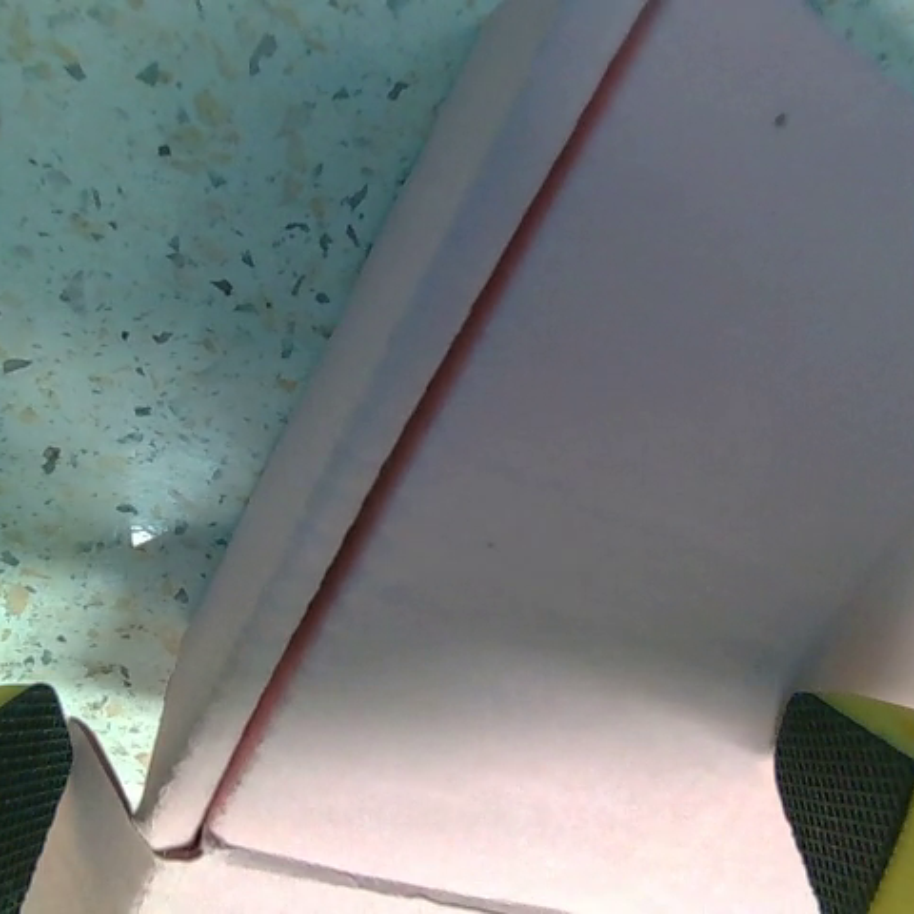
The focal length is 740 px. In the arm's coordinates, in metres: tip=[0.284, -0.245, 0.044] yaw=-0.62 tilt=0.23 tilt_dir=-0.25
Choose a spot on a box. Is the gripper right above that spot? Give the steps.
Box: pixel (657, 475)
Going straight down, the gripper lands at: (419, 728)
Offset right in the image: about 0.026 m
Offset up in the image: about 0.034 m
Image right, in the arm's axes = (cos(yaw), sin(yaw)) = (cos(-0.62), sin(-0.62)) = (0.814, -0.581)
Image up, in the arm's axes = (-sin(yaw), cos(yaw)) = (0.581, 0.814)
Move = offset right * image right + offset up * image up = 0.026 * (0.814, -0.581) + 0.034 * (0.581, 0.814) = (0.041, 0.013) m
New position = tip + move = (0.284, -0.245) + (0.041, 0.013) = (0.325, -0.232) m
Length of the move = sqrt(0.041^2 + 0.013^2) = 0.043 m
Lined up (within 0.02 m)? 0.043 >= 0.02, so no
